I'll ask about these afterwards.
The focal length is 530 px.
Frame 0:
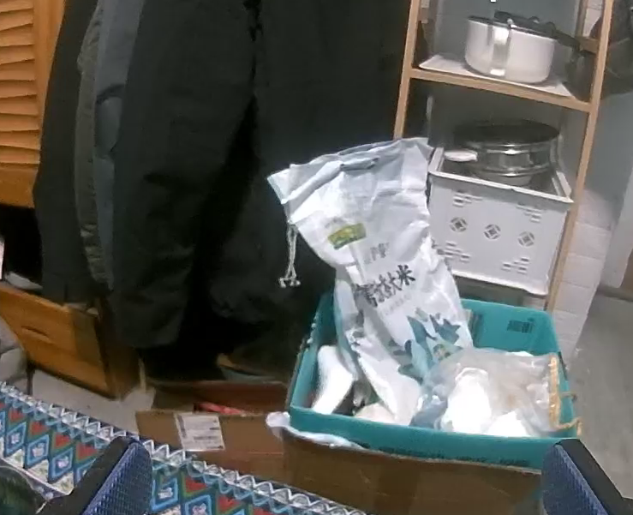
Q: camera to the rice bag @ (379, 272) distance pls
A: around 66.6 cm
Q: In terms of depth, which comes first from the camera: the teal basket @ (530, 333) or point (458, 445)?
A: point (458, 445)
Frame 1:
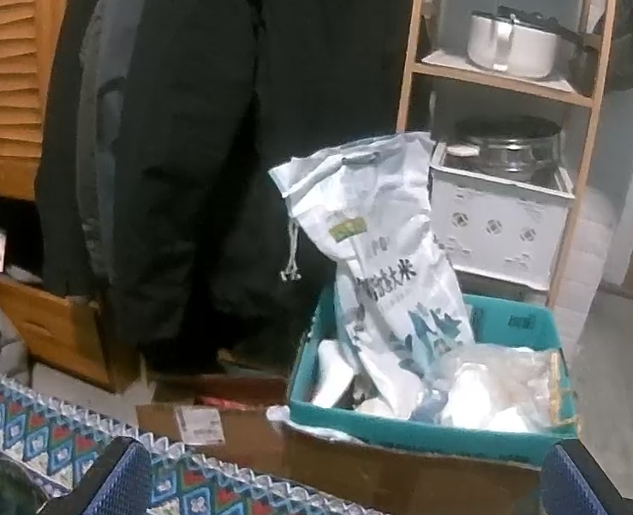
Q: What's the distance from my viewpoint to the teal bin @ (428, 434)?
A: around 56.7 cm
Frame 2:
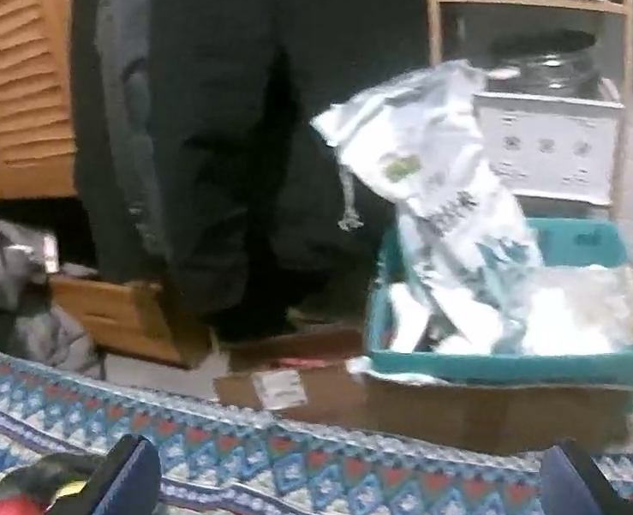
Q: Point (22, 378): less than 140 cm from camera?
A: yes
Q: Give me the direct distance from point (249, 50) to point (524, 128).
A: around 39.9 cm
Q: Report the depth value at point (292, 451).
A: around 44.8 cm
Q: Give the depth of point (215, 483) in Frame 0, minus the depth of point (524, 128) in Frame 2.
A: -26.2 cm
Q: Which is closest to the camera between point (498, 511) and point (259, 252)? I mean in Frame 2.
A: point (498, 511)
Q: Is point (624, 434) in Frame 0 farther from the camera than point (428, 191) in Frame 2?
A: yes
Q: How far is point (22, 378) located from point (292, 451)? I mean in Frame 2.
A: around 38.5 cm
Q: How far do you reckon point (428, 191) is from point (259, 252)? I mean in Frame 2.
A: around 29.0 cm
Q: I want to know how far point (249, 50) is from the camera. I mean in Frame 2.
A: around 60.0 cm
